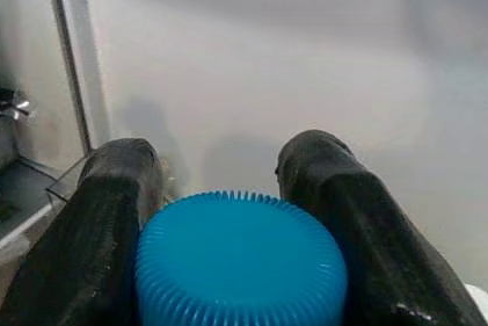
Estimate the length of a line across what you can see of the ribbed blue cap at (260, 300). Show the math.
Actual span ≈ 2.7 cm
Edge pixels: (139, 298), (344, 302)
Apparent span = √((344 - 139)² + (302 - 298)²) = 205 px
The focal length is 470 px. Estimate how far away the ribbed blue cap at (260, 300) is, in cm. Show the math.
Distance from the camera = focal length × actual span / apparent span = 470 × 2.7 / 205 = 6.2 cm
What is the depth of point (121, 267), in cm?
6.1
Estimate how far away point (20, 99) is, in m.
0.683
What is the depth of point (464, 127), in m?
0.306
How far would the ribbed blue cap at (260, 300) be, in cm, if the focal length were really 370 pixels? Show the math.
Distance from the camera = focal length × actual span / apparent span = 370 × 2.7 / 205 = 4.9 cm
